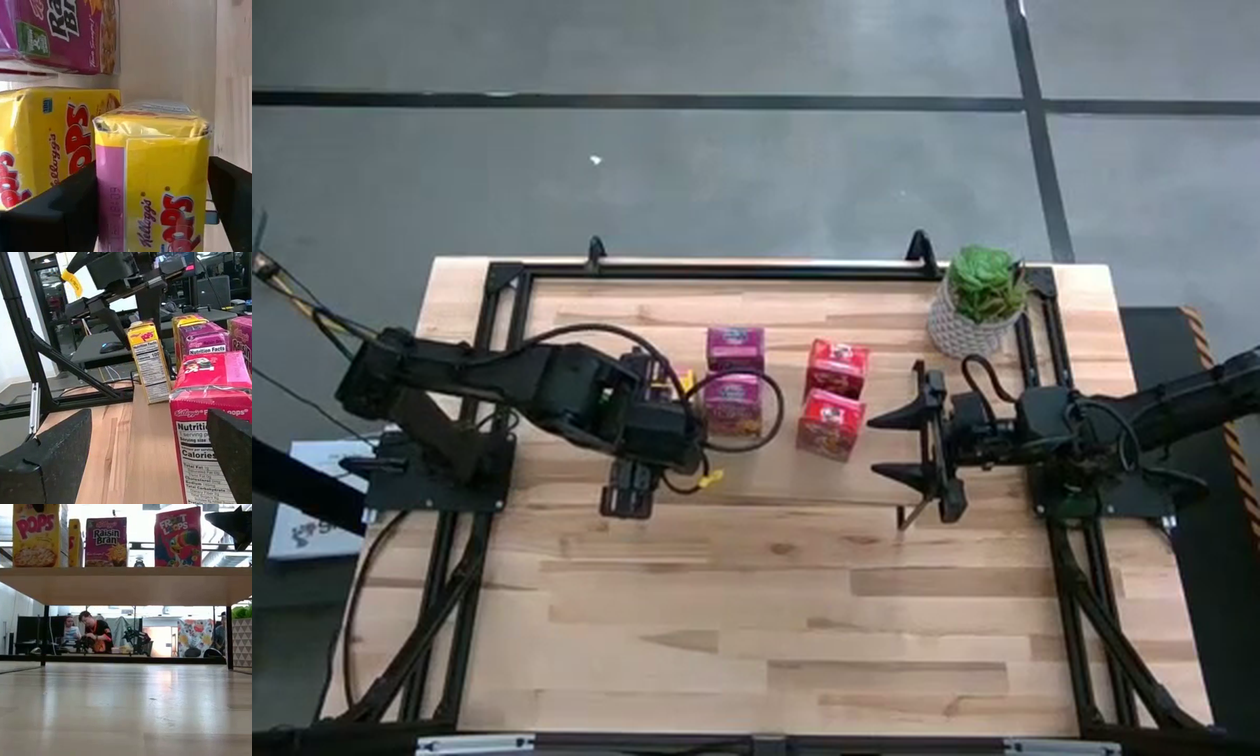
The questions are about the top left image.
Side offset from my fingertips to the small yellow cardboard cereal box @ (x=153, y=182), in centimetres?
Left: 0.6 cm.
